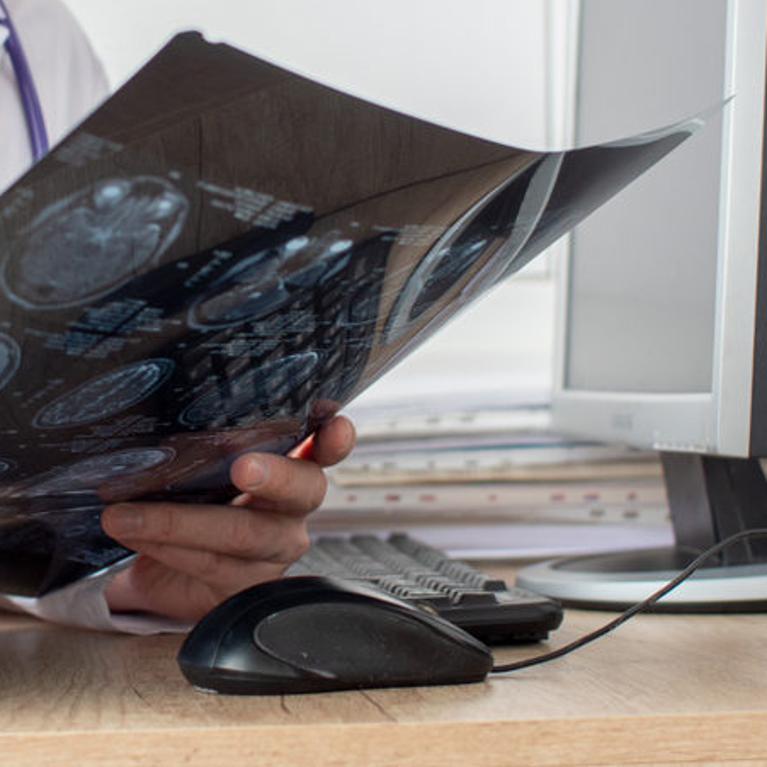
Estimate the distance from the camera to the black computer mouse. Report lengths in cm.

63 centimeters

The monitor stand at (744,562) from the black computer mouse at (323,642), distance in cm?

33 centimeters

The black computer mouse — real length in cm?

12 centimeters

